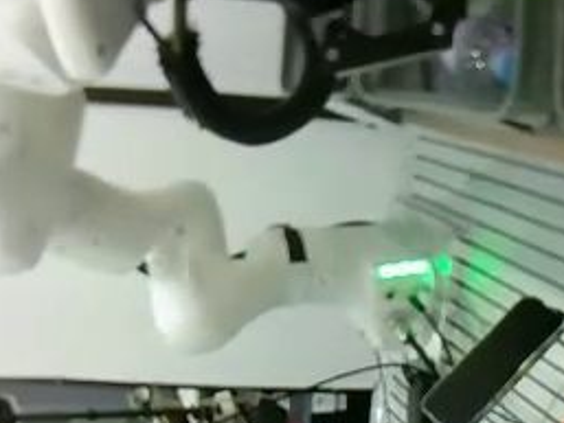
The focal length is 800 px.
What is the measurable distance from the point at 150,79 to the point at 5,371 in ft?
3.019

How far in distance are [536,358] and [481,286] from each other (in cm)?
27.8

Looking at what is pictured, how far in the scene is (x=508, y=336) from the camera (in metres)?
0.756

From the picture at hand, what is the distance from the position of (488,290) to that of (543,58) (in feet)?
1.638

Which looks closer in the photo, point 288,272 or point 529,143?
point 529,143

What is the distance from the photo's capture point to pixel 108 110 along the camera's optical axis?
1600mm

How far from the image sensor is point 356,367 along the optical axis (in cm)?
199.6

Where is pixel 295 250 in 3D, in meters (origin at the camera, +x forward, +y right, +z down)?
(1.119, 0.018, 0.055)

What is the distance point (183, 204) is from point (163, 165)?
723 millimetres

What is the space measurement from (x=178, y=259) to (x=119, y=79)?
2.204 ft

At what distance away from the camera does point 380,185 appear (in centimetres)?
181.9

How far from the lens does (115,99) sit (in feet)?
5.179

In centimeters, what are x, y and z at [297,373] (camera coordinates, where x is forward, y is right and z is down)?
(199.3, 3.5, 40.9)

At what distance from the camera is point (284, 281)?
1098mm

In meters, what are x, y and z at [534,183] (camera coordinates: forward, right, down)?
(0.885, 0.288, -0.035)

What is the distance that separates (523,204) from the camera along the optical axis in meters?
0.910

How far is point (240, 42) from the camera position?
1.598 meters

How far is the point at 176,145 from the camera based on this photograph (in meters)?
1.672

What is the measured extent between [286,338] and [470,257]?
958mm
